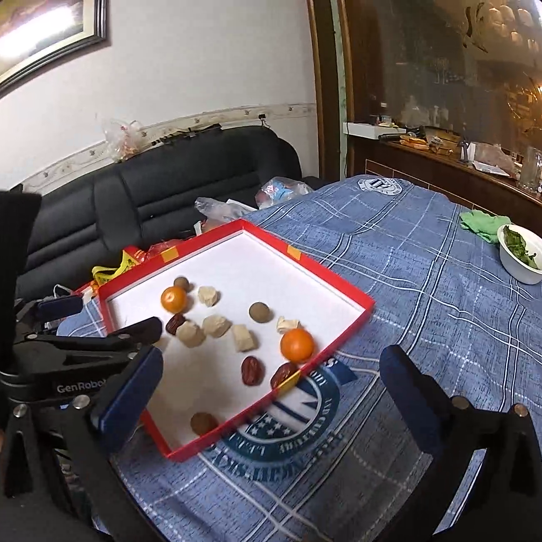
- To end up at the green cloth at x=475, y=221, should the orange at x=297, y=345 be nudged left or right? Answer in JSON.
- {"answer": "right"}
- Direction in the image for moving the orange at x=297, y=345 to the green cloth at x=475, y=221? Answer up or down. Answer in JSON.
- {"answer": "up"}
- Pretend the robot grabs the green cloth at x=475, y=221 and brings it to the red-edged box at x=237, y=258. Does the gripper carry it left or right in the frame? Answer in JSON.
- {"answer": "left"}
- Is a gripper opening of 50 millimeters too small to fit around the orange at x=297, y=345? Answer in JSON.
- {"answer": false}
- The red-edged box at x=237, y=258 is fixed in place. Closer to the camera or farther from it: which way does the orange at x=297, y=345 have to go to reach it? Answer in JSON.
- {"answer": "farther"}
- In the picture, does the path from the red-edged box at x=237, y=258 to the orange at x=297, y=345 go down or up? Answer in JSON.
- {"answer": "down"}
